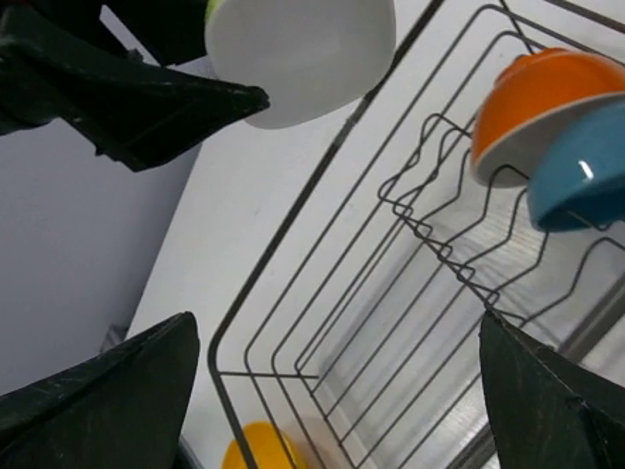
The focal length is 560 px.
So which is further, the point at (457, 242) or the point at (173, 423)? The point at (457, 242) is the farther one.
Where along the depth axis is the point at (86, 26), counting from the camera? 302 mm from the camera.
Tell me if the point at (67, 61) is farther away than the point at (86, 425). Return a boolean. True
The point at (457, 81) is how far from the camera? Somewhere near 531 mm.
Please determine how far apart the point at (86, 26) and the point at (40, 352) are. Close to 766 mm.
what depth is the point at (40, 352) at About 927 mm from the camera.
Give me the direct distance from the point at (67, 61) to the point at (173, 423). Best guess: 191 mm.
